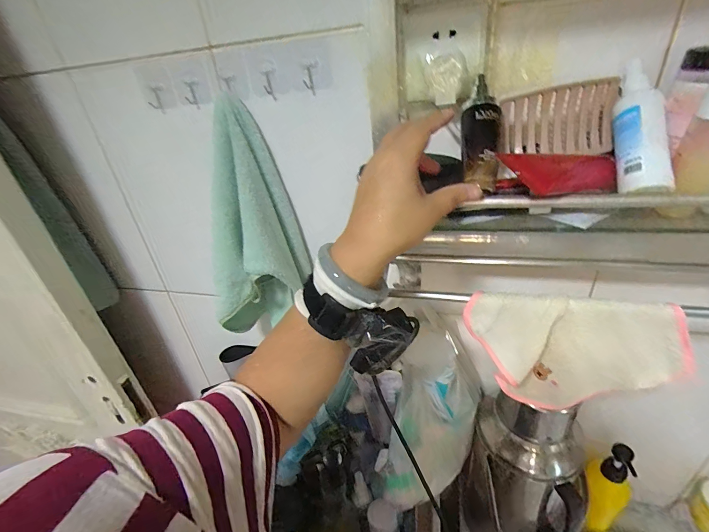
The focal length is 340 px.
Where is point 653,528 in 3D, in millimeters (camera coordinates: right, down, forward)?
(559, 489, 627)

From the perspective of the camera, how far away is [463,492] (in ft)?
2.25

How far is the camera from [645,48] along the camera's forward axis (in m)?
0.34

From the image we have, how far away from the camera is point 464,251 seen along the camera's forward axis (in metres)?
0.43

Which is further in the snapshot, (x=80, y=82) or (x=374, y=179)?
(x=80, y=82)

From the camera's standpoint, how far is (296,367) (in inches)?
12.91

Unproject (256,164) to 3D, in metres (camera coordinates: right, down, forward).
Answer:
(-0.132, -0.137, 0.452)

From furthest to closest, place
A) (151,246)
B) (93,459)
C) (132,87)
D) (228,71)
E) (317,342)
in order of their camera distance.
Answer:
(151,246), (132,87), (228,71), (317,342), (93,459)

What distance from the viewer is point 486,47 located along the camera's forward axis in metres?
0.35

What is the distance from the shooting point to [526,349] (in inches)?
15.74

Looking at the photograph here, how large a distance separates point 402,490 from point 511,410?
0.20m

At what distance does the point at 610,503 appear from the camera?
22.48 inches

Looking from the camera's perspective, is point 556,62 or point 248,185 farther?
point 248,185

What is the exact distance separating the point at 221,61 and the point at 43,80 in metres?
0.32

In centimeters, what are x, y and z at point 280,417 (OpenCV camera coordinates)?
(-7.7, 15.8, 34.9)

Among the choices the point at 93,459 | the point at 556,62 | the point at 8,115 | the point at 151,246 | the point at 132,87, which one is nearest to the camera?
the point at 93,459

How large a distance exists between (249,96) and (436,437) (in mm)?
555

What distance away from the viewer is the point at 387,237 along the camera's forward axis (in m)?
0.27

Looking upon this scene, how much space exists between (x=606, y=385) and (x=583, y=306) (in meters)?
0.12

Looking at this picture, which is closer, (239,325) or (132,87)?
(132,87)

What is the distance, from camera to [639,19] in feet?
1.07

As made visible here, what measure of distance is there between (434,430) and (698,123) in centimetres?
45.2

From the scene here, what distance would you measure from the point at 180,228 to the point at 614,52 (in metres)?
0.77
